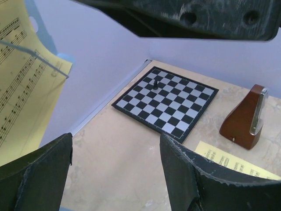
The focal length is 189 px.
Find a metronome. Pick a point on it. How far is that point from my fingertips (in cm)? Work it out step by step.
Where the fingertips would meet: at (115, 138), depth ≈ 14.8 cm
Metronome: at (243, 118), depth ≈ 55.2 cm
Ahead = object depth - fingertip depth = 55.2 - 14.8 = 40.4 cm
Right of the fingertips ≈ 35.7 cm
Down from the fingertips ≈ 1.0 cm
Total distance = √(ahead² + right² + down²) = √(40.4² + 35.7² + 1.0²) = 53.9 cm
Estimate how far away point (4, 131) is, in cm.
16.9
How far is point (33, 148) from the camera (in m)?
0.185
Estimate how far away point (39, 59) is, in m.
0.240
